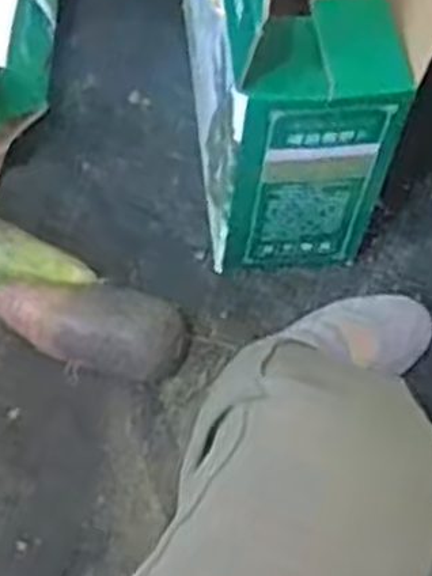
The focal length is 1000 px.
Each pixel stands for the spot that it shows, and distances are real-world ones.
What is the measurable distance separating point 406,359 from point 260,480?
0.49m

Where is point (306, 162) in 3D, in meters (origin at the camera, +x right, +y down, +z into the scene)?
(0.073, -0.102, 0.804)

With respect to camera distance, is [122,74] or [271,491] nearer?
[271,491]

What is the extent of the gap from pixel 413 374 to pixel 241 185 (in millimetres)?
262

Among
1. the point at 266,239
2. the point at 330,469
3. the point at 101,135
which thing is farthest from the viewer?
the point at 101,135

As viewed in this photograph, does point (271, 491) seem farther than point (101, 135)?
No

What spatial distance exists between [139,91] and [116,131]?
0.197 feet

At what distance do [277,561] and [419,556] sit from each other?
0.199ft

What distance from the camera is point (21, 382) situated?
881mm

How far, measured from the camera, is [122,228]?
0.96m

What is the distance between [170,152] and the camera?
1.00m

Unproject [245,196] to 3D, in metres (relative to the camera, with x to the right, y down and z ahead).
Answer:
(0.025, -0.079, 0.852)

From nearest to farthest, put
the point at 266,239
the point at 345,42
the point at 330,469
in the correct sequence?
the point at 330,469 < the point at 345,42 < the point at 266,239

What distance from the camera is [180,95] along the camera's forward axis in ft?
3.43

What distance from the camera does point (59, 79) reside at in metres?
1.05

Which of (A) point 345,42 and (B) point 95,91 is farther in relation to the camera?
(B) point 95,91

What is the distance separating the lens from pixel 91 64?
106.3cm

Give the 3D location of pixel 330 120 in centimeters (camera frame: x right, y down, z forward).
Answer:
(8.7, -12.8, 75.3)

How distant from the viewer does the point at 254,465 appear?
0.45m

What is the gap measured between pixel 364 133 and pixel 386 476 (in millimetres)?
400

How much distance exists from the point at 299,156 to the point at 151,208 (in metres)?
0.22

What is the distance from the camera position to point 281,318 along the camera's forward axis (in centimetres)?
93.0

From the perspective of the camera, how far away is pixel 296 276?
966 mm
